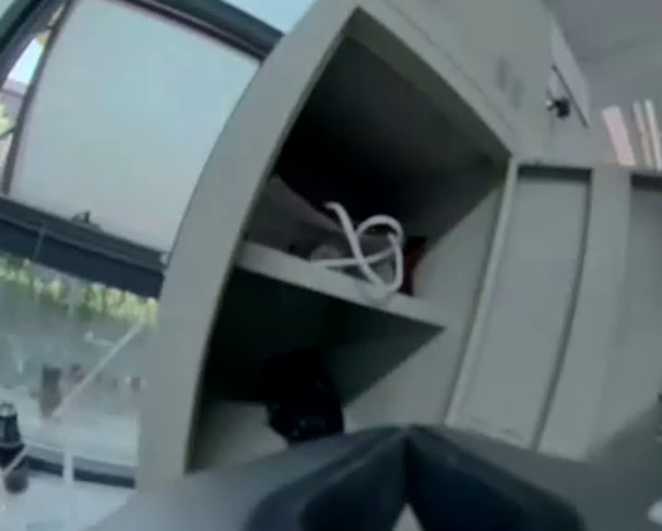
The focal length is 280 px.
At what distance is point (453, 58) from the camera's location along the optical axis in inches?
9.14

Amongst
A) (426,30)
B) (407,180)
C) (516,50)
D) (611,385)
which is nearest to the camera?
(611,385)

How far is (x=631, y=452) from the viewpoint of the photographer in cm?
12.4

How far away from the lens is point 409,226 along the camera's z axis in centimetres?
43.3

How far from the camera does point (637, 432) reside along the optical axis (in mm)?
127

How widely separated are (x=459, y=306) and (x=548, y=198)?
16.6cm

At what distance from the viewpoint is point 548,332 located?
21.3 centimetres

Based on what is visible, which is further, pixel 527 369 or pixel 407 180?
pixel 407 180

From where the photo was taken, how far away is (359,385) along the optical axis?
0.43m

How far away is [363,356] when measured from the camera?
1.462ft

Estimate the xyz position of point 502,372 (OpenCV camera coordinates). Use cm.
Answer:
(17.1, 11.1, 23.6)

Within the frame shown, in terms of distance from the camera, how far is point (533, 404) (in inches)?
7.96

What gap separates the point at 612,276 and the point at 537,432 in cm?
17.1

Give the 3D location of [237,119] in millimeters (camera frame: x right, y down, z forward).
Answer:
(-56, -84, 156)

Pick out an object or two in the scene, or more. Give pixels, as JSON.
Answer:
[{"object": "umbrella", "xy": [302, 404]}]

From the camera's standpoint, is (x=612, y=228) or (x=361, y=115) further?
(x=361, y=115)

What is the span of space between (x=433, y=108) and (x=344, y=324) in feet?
1.29

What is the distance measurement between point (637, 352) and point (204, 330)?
34.6 cm
